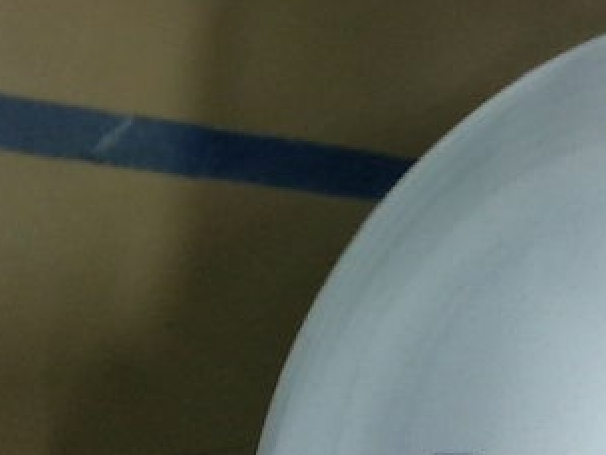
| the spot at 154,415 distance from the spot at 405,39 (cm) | 9 |
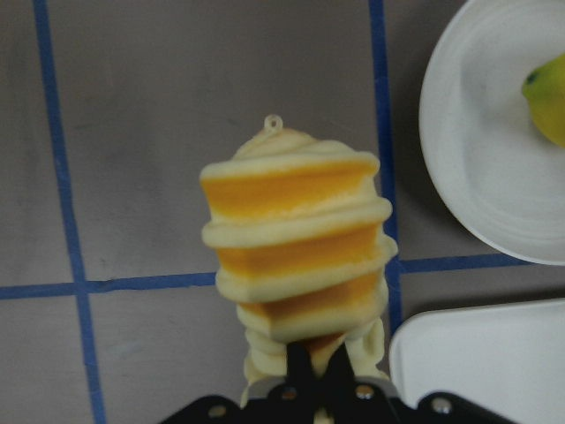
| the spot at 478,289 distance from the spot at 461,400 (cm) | 22 |
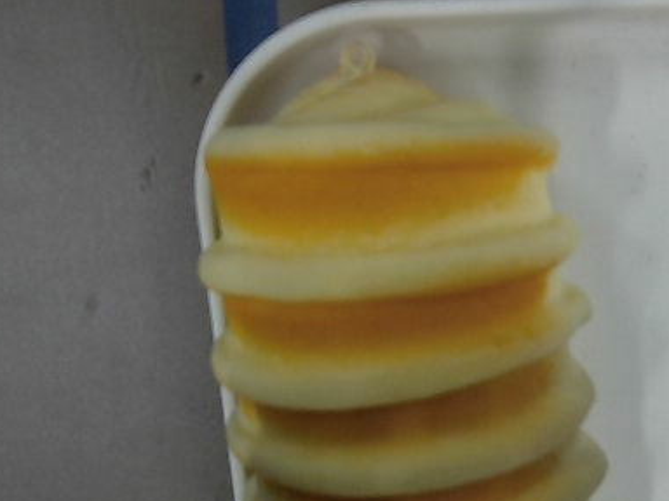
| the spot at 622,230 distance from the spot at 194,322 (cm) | 9 |
